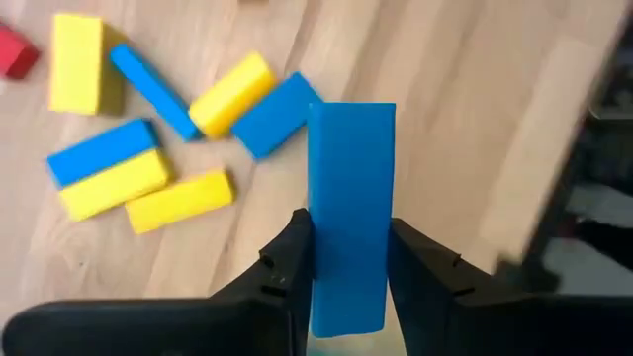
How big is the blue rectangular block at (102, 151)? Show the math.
Actual span ≈ 7.6 cm
Endpoints: (53, 173), (152, 129)
Apparent span = √((152 - 53)² + (173 - 129)²) = 108 px
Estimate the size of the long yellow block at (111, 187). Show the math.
Actual span ≈ 7.8 cm
Endpoints: (67, 208), (165, 164)
Apparent span = √((165 - 67)² + (208 - 164)²) = 107 px
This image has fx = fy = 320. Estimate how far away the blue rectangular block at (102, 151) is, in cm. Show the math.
Depth = focal length · actual span / apparent span = 320 · 7.6 / 108 = 22.5 cm
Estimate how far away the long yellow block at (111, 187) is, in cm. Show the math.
Depth = focal length · actual span / apparent span = 320 · 7.8 / 107 = 23.3 cm
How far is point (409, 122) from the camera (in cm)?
23.9
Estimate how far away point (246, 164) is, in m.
0.24
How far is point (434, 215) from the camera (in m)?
0.25
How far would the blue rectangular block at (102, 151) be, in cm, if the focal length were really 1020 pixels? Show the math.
Depth = focal length · actual span / apparent span = 1020 · 7.6 / 108 = 71.8 cm
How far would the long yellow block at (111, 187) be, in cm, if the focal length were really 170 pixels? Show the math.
Depth = focal length · actual span / apparent span = 170 · 7.8 / 107 = 12.4 cm
